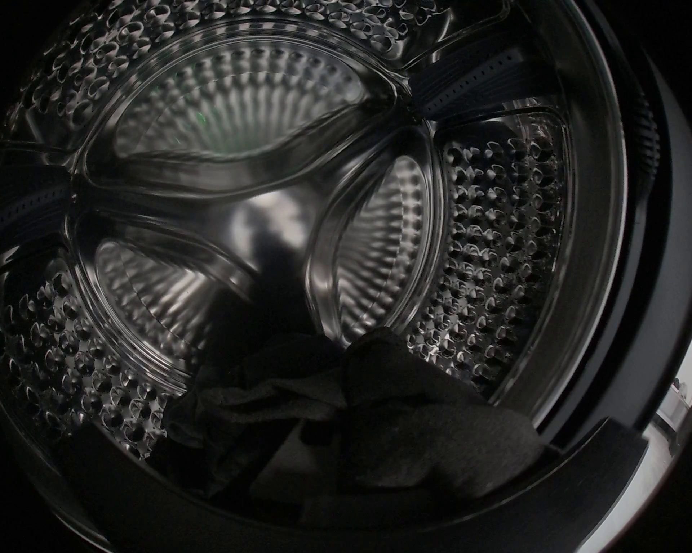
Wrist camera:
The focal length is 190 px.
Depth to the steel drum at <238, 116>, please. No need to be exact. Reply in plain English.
13 centimeters or so.
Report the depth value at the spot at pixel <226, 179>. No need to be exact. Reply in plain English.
About 13 centimeters.
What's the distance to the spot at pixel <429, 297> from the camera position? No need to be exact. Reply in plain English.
The spot at pixel <429, 297> sits about 29 centimeters away.
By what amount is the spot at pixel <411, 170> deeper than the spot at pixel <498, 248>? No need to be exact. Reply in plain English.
My estimate is 3 centimeters.
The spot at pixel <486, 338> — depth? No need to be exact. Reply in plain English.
I'd estimate 20 centimeters.
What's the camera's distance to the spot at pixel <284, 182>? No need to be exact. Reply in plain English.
Close to 15 centimeters.
